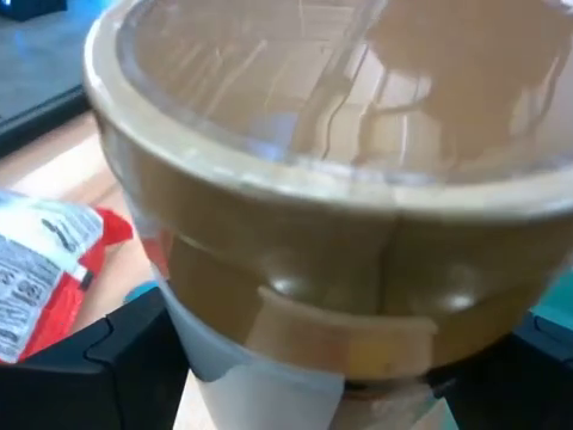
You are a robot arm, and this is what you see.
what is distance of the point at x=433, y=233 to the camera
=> Depth: 4.4 cm.
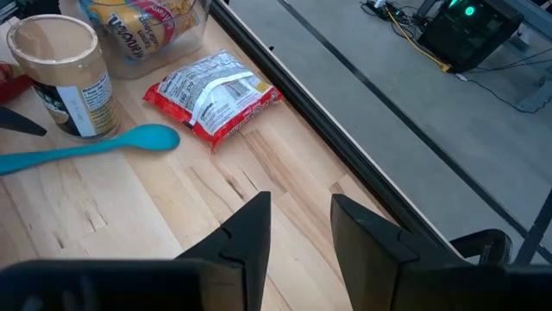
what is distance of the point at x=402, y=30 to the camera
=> Depth: 255.3 cm.
